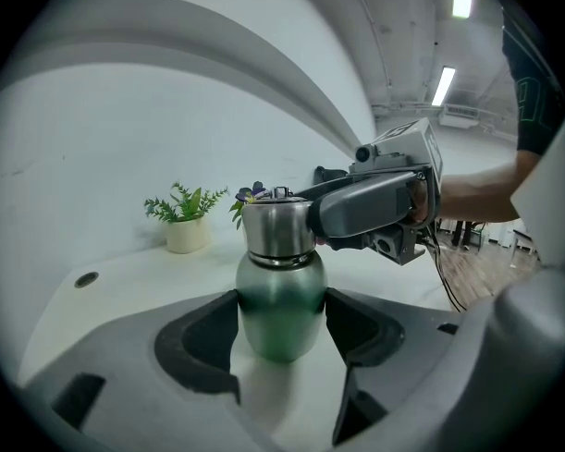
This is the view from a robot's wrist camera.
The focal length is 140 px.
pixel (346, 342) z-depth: 6.2 cm
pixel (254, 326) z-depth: 8.1 cm
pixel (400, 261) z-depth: 12.5 cm
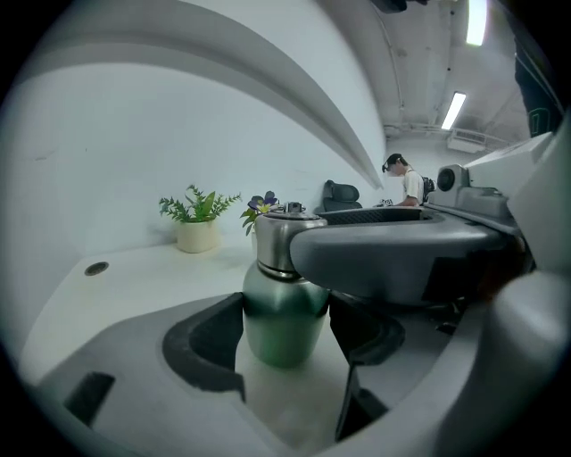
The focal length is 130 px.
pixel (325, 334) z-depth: 13.6 cm
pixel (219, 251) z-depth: 33.5 cm
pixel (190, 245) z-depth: 30.0 cm
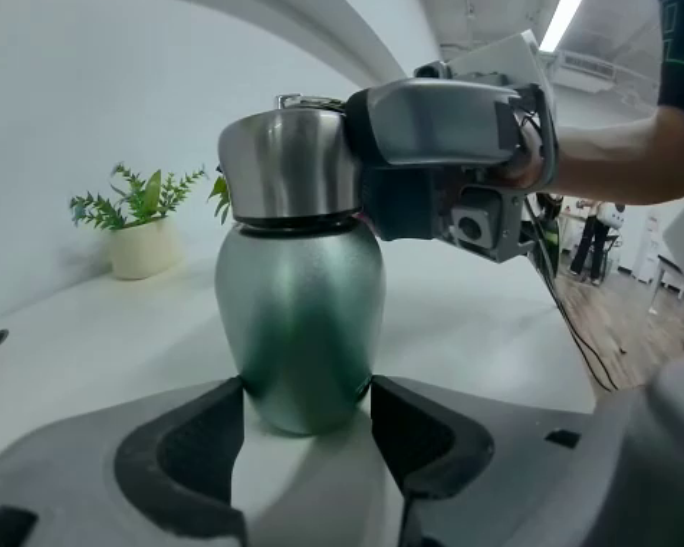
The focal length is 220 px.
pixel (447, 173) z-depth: 15.3 cm
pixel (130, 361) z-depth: 11.7 cm
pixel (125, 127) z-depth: 22.2 cm
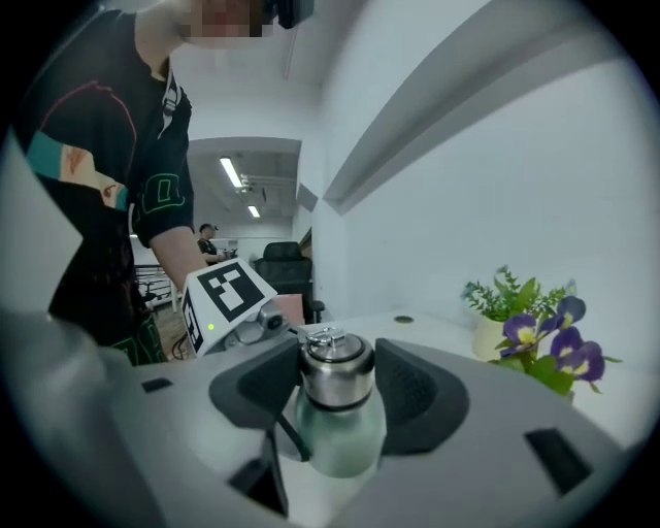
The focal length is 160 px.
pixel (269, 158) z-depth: 249.8 cm
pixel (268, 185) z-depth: 333.3 cm
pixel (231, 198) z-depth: 370.6 cm
